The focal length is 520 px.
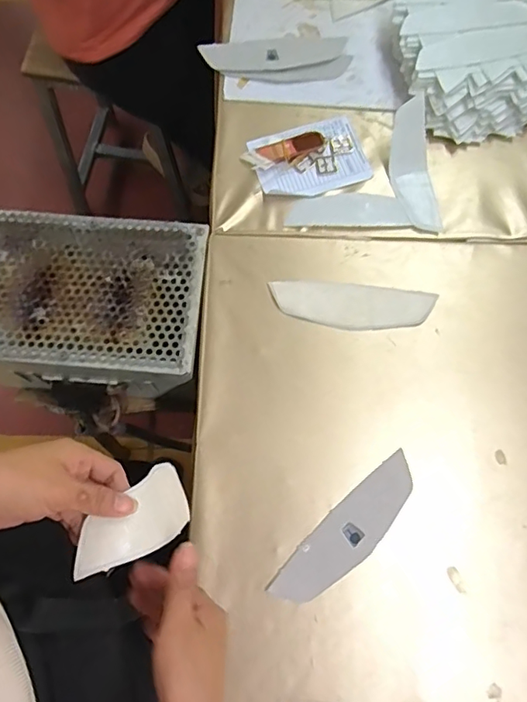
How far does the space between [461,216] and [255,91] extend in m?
0.333

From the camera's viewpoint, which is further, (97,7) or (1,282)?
(97,7)

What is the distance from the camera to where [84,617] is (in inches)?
15.33

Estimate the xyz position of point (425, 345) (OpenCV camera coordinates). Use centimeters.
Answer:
(19.4, -0.7, 61.5)

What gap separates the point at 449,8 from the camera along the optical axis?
696 mm

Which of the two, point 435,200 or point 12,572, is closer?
point 12,572

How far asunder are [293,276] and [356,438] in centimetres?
21.0

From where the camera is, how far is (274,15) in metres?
0.753

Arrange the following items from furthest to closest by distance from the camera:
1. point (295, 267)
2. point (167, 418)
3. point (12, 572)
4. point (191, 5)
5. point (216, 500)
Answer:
point (167, 418) → point (191, 5) → point (295, 267) → point (216, 500) → point (12, 572)

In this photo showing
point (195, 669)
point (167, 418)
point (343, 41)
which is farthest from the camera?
point (167, 418)

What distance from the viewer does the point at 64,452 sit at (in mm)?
375

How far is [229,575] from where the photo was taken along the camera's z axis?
541mm

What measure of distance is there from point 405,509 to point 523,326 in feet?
0.860

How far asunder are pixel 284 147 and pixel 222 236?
0.152 m

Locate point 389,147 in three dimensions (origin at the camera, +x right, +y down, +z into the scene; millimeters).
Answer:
(165, -266, 674)

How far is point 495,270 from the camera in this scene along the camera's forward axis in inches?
25.20

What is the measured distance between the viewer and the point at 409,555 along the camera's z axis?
0.548 meters

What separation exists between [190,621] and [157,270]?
413 mm

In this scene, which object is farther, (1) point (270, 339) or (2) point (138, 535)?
(1) point (270, 339)

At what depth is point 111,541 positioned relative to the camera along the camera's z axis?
1.251ft

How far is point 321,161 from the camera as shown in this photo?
686mm

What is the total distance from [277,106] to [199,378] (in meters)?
0.401

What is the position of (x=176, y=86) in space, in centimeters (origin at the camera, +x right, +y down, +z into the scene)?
(-18.8, -57.1, 111.2)
